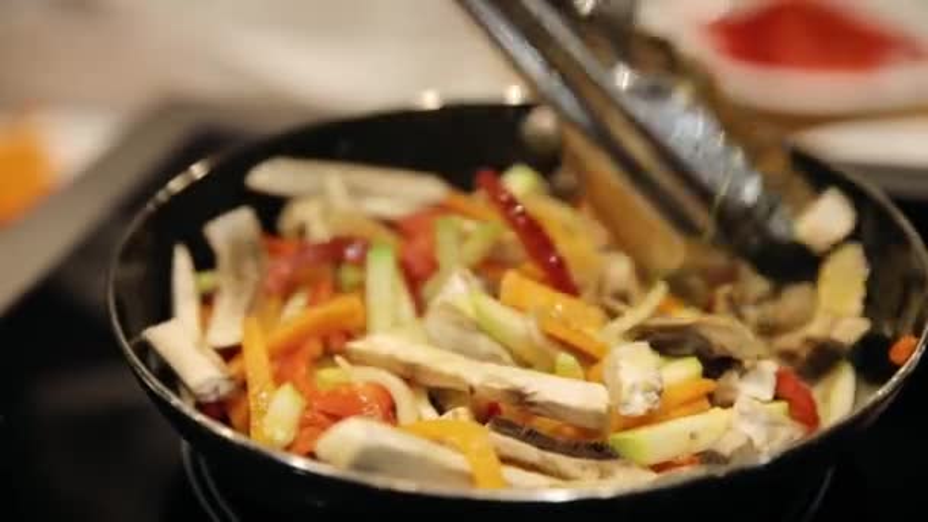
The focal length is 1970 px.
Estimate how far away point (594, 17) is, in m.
0.626
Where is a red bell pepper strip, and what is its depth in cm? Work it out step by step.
Location: (528, 232)
Opposite edges: (481, 171), (574, 295)
Span in pixels = sqrt((574 - 481)^2 + (295 - 171)^2) = 155 px
Physical span ≈ 4.9 cm
Distance from the camera = focal length * physical span / span in pixels = 1970 * 4.9 / 155 = 62.3 cm
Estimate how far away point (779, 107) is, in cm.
79.3
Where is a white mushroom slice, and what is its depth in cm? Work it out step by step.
Location: (487, 380)
Opposite edges: (347, 347), (606, 411)
Span in pixels = sqrt((606 - 347)^2 + (411 - 347)^2) = 267 px
Physical span ≈ 7.6 cm
Distance from the camera = focal length * physical span / span in pixels = 1970 * 7.6 / 267 = 56.1 cm
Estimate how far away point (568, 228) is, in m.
0.647
